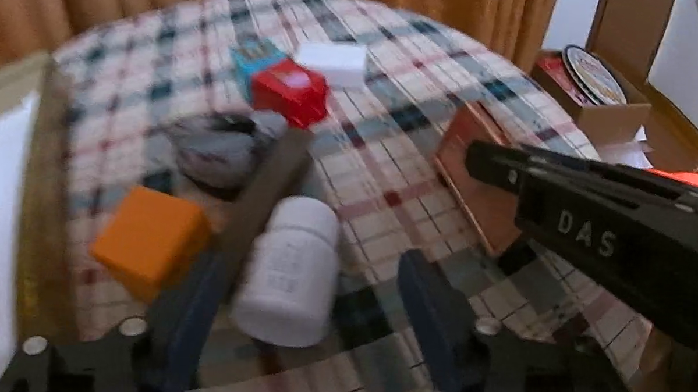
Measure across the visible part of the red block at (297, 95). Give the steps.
Actual span ≈ 5.0 cm
Edges: (254, 76), (326, 108)
Span in the image = √((326 − 254)² + (108 − 76)²) = 79 px
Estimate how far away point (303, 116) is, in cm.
21.4
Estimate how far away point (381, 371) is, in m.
0.12
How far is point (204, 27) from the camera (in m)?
0.34
